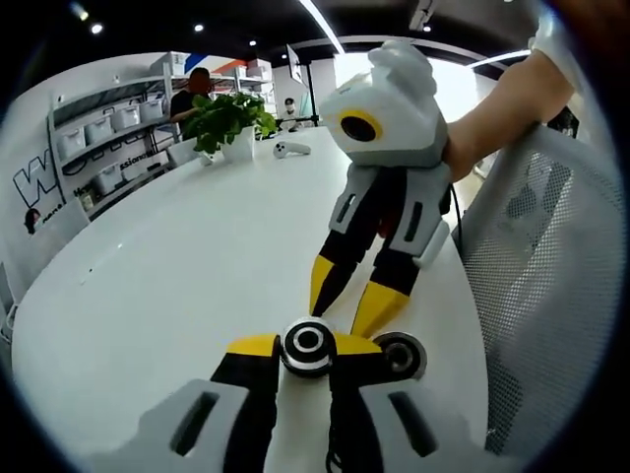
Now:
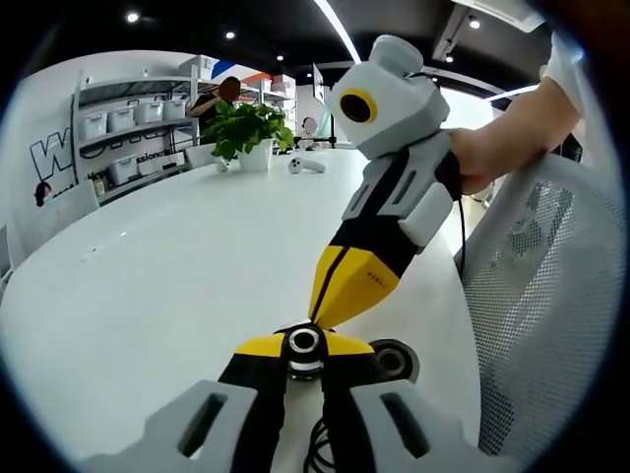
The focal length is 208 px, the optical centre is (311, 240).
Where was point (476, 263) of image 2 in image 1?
[475, 240]
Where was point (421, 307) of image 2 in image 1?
[423, 291]
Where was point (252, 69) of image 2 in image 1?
[225, 58]
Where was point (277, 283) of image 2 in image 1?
[276, 281]
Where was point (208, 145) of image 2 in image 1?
[189, 140]
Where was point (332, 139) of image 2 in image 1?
[314, 117]
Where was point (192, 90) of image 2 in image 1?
[166, 87]
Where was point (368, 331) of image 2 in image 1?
hidden
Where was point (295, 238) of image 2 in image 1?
[289, 230]
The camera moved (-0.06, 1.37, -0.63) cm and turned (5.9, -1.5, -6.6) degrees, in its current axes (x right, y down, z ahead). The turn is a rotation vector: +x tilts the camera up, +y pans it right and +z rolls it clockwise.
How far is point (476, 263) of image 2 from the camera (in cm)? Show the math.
In image 1: (475, 240)
Lens distortion: too large to triangulate
Depth ~ 19.3 cm
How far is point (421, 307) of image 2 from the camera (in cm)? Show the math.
In image 1: (423, 291)
Lens distortion: too large to triangulate
Depth ~ 16.5 cm
